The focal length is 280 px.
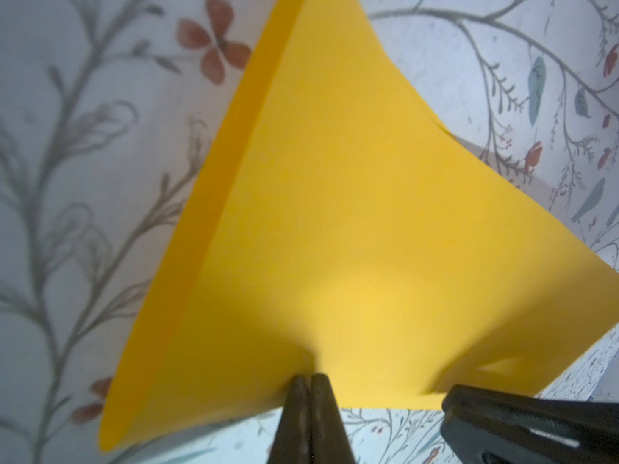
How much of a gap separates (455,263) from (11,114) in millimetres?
121

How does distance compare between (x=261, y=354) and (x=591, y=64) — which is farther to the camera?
(x=591, y=64)

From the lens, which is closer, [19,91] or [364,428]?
[19,91]

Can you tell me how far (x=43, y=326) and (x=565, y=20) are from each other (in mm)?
166

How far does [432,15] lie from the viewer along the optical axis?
69 mm

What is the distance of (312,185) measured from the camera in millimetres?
68

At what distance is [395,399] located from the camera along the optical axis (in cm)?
12.9

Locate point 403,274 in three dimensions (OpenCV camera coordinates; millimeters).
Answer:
(32, 14, 96)

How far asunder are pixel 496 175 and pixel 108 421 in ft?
0.434

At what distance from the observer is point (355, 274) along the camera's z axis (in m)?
0.086

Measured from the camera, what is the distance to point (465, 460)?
0.387ft

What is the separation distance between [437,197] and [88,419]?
106 millimetres

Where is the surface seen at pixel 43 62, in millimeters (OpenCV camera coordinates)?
(-39, -23, 41)

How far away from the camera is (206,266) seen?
6.3cm

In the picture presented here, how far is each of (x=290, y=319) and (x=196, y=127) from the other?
2.05 inches

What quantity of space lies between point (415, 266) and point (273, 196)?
5.8 centimetres

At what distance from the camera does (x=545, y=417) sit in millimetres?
113

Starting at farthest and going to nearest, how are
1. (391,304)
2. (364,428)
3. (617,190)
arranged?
(617,190)
(364,428)
(391,304)

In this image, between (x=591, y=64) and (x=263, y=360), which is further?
(x=591, y=64)

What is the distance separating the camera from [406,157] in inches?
3.07

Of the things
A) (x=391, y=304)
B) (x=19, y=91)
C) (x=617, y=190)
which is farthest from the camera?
(x=617, y=190)

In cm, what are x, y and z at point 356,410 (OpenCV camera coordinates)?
(2.0, 7.1, 12.1)

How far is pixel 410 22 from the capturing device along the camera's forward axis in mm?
67
